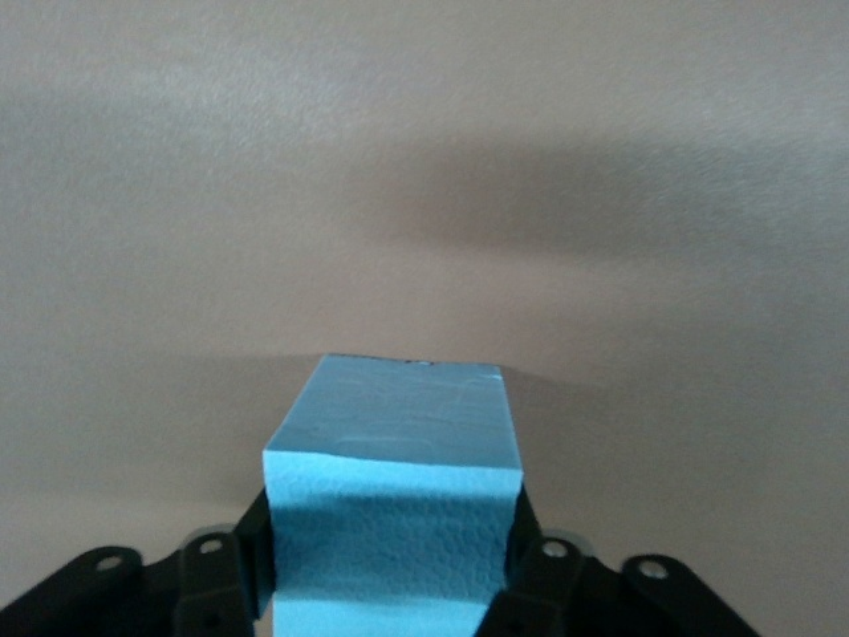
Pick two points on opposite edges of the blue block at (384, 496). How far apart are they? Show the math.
Actual size ~ 6.0 cm
Edges: (268, 496), (516, 496)
Apparent size = 516 - 268 = 248 px
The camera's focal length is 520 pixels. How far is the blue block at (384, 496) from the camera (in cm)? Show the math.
Distance = focal length * actual size / apparent size = 520 * 6.0 / 248 = 12.6 cm
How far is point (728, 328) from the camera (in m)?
0.165
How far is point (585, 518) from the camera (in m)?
0.188
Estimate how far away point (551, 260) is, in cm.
16.0
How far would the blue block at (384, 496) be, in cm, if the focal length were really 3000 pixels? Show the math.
Distance = focal length * actual size / apparent size = 3000 * 6.0 / 248 = 72.6 cm
